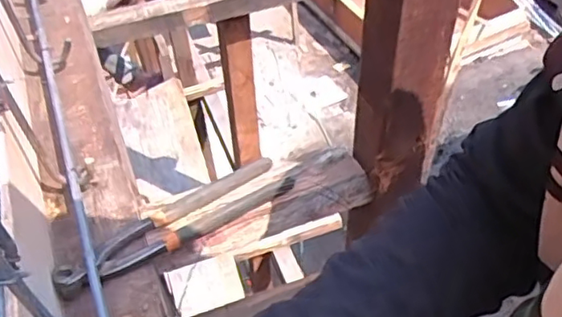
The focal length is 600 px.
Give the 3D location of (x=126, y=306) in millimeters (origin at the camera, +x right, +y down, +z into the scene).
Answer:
(-129, 123, 497)

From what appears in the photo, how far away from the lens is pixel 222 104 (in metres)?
2.047

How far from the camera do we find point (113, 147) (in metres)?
0.619

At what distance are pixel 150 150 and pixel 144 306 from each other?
4.212ft

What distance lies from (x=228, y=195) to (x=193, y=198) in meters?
0.034

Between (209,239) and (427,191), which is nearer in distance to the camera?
(427,191)

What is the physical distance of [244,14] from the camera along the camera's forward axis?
1.063 m

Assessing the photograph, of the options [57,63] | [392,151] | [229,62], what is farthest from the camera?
[229,62]

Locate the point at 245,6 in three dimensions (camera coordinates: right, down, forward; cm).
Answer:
(-6.2, -26.4, 104.6)

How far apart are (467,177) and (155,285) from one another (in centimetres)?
27.9

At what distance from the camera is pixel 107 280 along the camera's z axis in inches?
20.06

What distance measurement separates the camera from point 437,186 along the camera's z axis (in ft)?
1.269

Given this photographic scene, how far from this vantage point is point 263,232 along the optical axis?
566 millimetres

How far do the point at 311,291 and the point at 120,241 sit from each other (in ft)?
0.770

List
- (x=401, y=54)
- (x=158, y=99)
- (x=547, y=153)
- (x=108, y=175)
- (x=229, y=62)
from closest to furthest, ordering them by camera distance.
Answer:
(x=547, y=153), (x=401, y=54), (x=108, y=175), (x=229, y=62), (x=158, y=99)

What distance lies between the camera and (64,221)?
1.824 feet

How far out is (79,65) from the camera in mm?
712

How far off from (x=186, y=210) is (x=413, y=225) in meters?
0.252

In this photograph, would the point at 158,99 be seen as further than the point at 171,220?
Yes

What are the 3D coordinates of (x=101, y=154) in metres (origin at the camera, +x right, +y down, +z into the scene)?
(-0.183, -0.004, 0.612)

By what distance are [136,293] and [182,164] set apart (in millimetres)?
1247

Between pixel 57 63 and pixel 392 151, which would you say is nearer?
pixel 392 151

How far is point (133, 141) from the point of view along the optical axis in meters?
1.815
